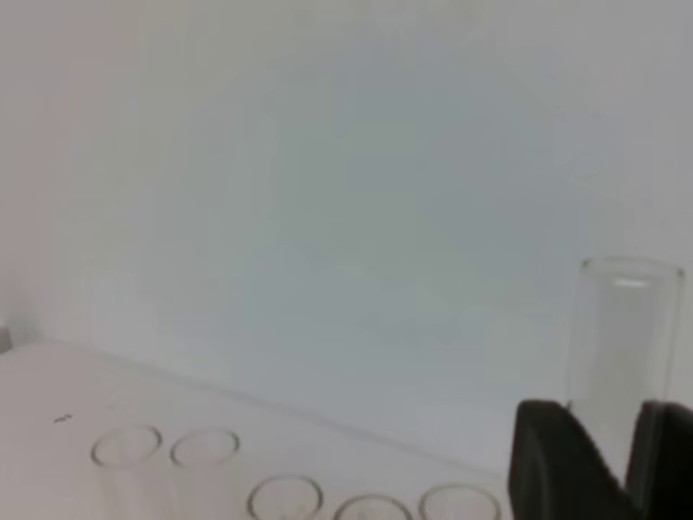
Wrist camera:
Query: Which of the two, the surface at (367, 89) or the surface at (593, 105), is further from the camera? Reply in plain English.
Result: It would be the surface at (367, 89).
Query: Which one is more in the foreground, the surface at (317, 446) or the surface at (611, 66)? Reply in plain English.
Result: Going with the surface at (611, 66).
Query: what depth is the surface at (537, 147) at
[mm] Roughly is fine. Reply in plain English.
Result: Around 313 mm.
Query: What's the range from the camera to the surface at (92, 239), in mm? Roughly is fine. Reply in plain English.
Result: Maybe 540 mm.
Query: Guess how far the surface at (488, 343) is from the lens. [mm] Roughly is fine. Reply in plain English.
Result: Somewhere near 359 mm.
